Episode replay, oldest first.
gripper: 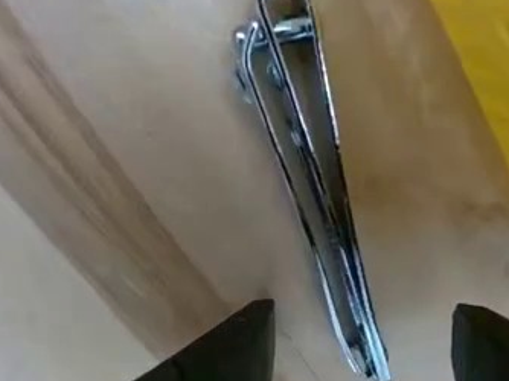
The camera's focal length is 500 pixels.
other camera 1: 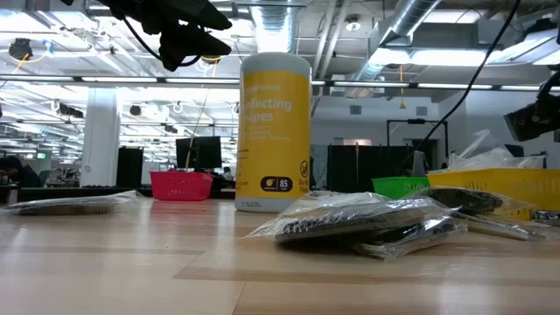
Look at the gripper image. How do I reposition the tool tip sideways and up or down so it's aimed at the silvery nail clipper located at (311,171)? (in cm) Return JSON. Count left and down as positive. {"left_cm": 1.1, "down_cm": -3.3}
